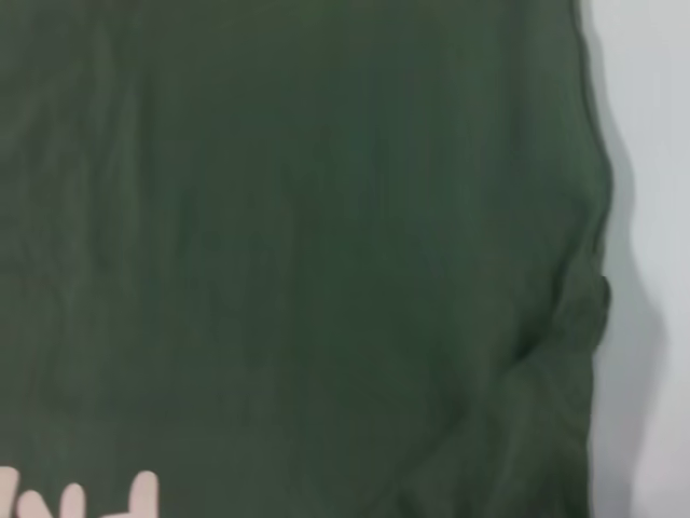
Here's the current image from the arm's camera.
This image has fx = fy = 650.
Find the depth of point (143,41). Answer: 36.1 centimeters
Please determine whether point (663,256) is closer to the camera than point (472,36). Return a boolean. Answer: True
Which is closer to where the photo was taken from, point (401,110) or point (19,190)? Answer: Point (401,110)
